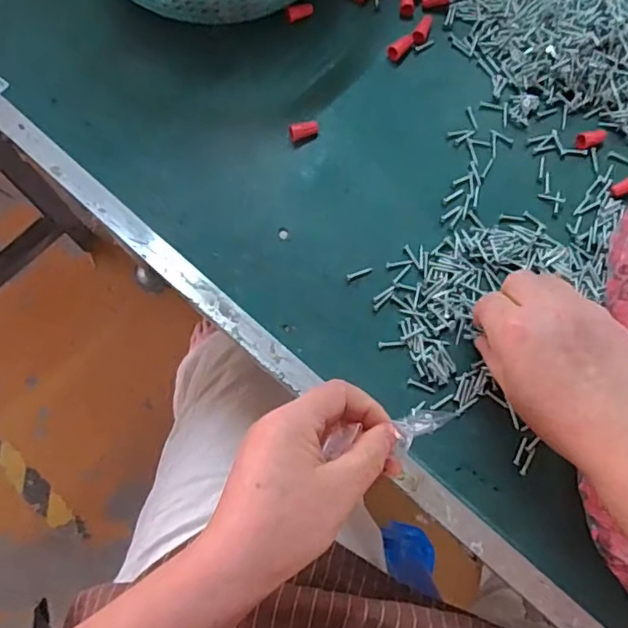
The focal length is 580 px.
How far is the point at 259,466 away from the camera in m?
0.297

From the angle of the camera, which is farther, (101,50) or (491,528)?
(101,50)

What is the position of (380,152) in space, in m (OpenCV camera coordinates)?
(0.052, -0.126, 0.452)

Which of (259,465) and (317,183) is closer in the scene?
(259,465)

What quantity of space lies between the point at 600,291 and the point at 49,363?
1.038 m

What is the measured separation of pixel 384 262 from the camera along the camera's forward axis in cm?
43.1

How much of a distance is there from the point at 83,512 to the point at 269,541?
949 mm

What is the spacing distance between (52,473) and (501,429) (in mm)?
960

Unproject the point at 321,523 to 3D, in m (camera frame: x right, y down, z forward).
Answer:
(0.004, 0.105, 0.290)

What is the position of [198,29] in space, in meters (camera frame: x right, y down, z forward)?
(-0.095, -0.235, 0.480)

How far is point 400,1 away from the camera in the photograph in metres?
0.479

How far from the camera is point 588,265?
42.9 centimetres

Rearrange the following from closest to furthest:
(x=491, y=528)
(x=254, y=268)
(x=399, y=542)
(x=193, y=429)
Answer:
(x=491, y=528), (x=254, y=268), (x=193, y=429), (x=399, y=542)

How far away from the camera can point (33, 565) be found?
1.067 metres

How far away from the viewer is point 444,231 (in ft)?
1.435

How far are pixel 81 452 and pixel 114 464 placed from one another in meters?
0.066

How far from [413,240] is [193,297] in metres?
0.169

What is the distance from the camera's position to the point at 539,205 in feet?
1.457

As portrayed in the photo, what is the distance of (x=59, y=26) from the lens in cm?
47.5

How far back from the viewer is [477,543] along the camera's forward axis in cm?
38.7

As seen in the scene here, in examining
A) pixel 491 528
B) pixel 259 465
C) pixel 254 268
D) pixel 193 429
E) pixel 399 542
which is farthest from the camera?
pixel 399 542

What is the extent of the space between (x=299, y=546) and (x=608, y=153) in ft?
1.253

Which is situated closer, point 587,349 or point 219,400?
point 587,349
